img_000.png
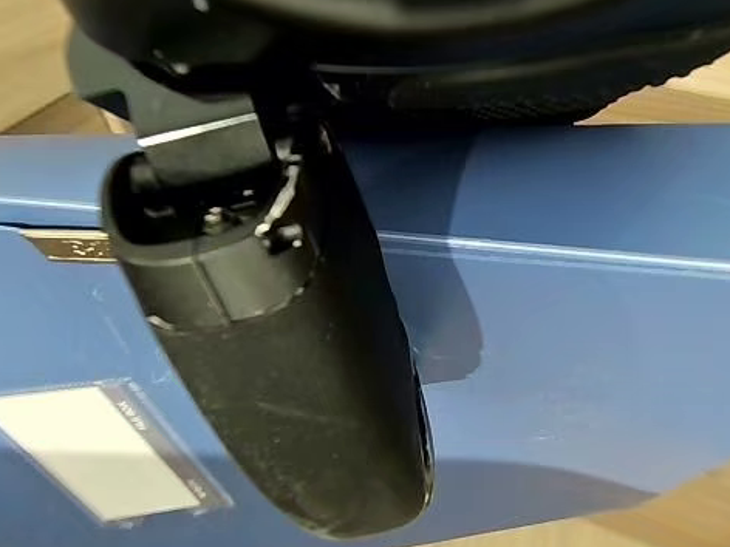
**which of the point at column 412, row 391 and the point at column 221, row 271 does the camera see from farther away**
point at column 412, row 391

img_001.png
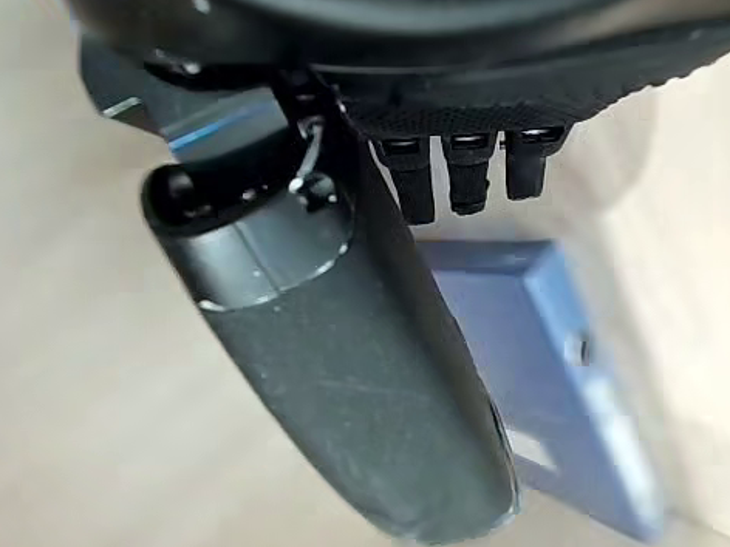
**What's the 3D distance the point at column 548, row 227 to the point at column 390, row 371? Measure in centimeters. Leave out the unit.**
19.9

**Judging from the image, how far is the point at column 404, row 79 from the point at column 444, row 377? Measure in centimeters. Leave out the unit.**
4.8

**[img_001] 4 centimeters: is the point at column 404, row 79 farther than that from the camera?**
yes

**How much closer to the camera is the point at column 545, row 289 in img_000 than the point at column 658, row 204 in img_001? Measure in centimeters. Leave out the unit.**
10.8

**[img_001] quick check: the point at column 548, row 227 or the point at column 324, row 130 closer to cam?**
point at column 324, row 130

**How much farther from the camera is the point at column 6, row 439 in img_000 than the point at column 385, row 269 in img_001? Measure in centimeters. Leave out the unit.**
9.2

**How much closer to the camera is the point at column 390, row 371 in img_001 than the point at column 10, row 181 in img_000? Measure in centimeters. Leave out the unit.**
2.6

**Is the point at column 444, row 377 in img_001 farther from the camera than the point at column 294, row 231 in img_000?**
yes

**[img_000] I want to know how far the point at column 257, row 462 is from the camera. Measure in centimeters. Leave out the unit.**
7.7

